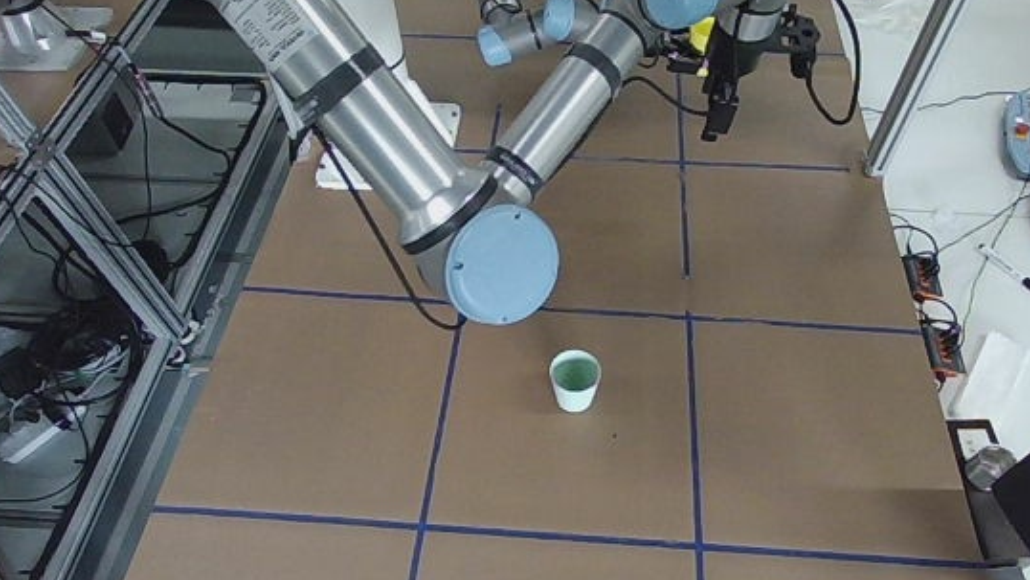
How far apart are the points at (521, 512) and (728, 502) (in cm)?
30.6
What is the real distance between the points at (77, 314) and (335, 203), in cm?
121.4
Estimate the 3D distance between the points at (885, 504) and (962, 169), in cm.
95.4
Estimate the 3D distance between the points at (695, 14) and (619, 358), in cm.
58.1
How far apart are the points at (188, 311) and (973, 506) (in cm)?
212.3
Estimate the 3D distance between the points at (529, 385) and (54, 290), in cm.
182.3
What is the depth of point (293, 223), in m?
1.363
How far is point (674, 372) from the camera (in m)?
1.179
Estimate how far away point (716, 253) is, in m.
1.329
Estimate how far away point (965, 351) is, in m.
1.324
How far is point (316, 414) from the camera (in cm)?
113.1
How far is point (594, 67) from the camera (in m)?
0.849
